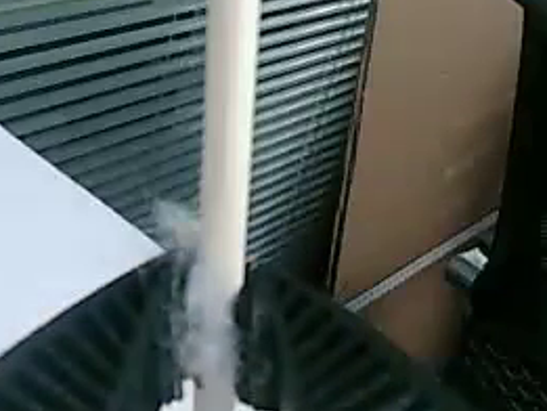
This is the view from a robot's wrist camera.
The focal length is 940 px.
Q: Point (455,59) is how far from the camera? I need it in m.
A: about 1.292m
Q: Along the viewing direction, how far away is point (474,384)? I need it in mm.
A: about 819mm
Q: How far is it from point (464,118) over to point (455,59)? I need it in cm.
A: about 11.0cm
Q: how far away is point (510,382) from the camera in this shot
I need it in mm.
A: about 789mm
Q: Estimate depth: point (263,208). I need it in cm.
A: about 124.3cm
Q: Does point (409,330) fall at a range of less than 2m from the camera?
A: yes
